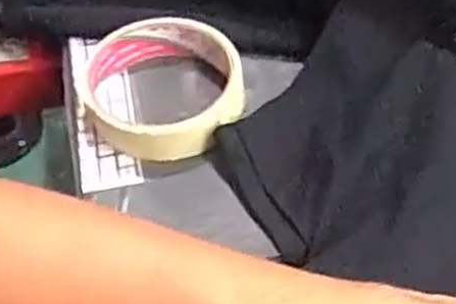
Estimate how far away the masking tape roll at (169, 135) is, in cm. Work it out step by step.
Endpoints: (77, 91), (245, 91)
Actual size ≈ 9.4 cm
Size in the image = 245 − 77 = 168 px
Focal length ≈ 780 px
Distance from the camera = focal length × actual size / size in the image = 780 × 9.4 / 168 = 43.6 cm
